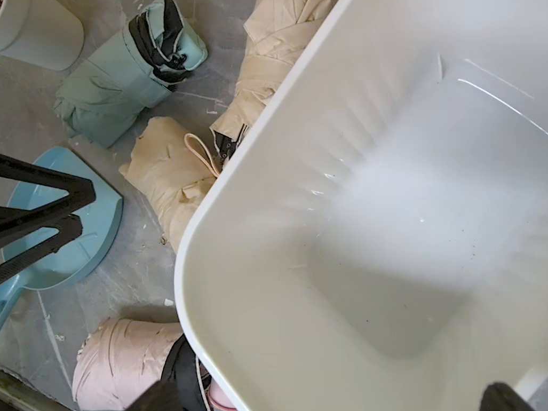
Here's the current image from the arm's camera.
Camera distance of the surface at (123, 336), in m? Just the number.
0.348
Do you have the storage box in sight? (yes/no)
yes
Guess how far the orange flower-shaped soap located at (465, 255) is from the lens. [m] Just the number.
not in the image
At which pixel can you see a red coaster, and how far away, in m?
red coaster not visible
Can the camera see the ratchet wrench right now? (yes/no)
no
For this image, determine the depth of the surface at (505, 284). [m] Just the number.
0.236
